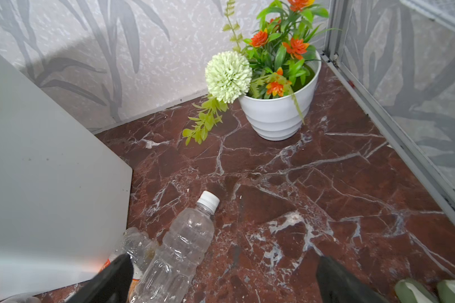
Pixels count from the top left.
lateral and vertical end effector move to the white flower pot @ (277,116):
Right by 8.6 centimeters, then up by 0.8 centimeters
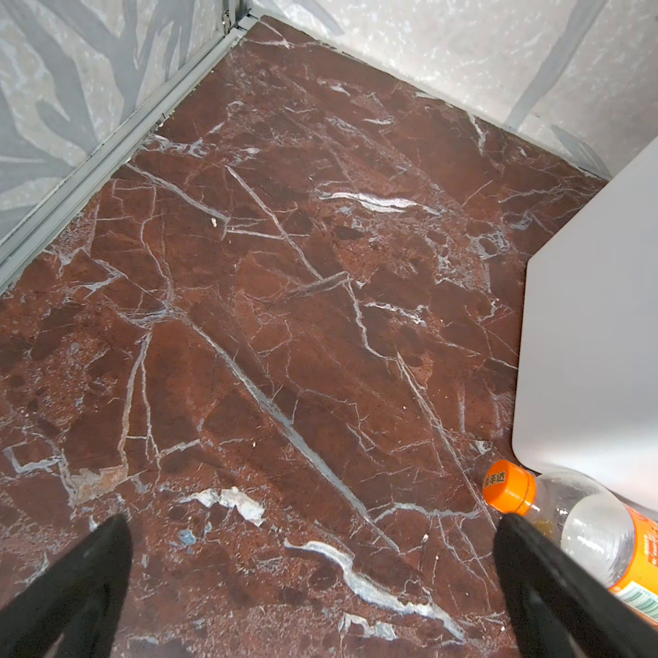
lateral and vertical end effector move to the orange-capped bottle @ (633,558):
Right by 18.7 centimeters, then down by 12.0 centimeters
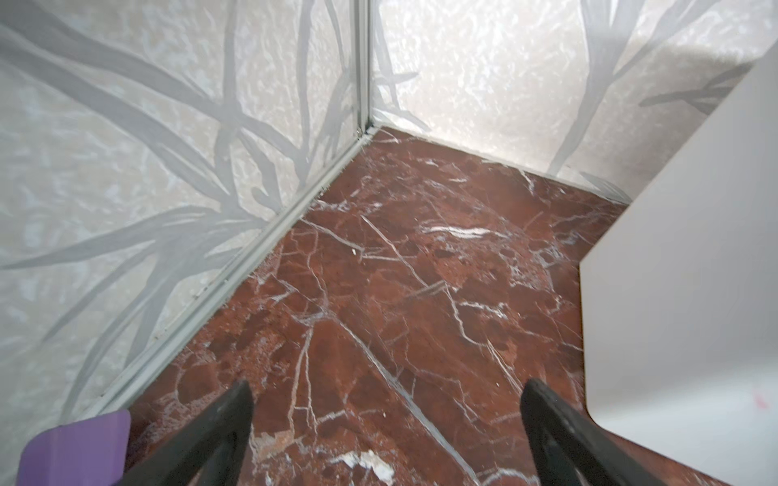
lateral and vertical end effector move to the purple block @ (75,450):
Left by 23.8 centimeters, then down by 14.1 centimeters
